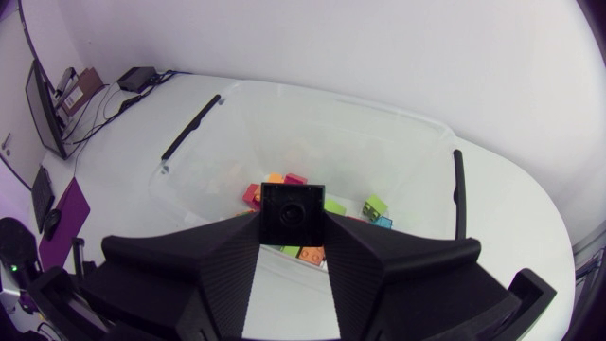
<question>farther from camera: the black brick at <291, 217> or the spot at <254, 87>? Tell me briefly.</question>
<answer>The spot at <254, 87> lies farther out.</answer>
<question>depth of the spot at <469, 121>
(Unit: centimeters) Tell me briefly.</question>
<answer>Roughly 37.6 centimeters from the viewpoint.</answer>
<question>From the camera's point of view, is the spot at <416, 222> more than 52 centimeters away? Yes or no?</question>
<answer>No</answer>
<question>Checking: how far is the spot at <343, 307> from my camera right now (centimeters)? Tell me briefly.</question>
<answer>Close to 6.5 centimeters.</answer>
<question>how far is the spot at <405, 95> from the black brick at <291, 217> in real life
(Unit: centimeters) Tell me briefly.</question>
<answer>approx 44.4 centimeters</answer>
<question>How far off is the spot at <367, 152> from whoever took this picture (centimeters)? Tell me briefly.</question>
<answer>I'd say 25.7 centimeters.</answer>
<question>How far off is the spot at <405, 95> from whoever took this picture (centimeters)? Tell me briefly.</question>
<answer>42.5 centimeters from the camera.</answer>
